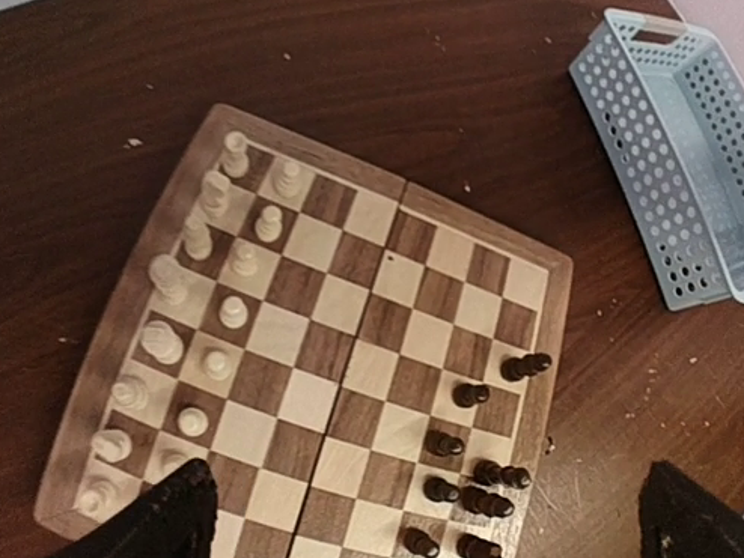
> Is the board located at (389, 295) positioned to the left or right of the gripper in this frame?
left
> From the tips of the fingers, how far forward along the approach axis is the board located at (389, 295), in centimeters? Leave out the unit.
20.8
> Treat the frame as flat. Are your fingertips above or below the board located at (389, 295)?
below
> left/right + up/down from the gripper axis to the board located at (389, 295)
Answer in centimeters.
2.6 left; 7.8 down
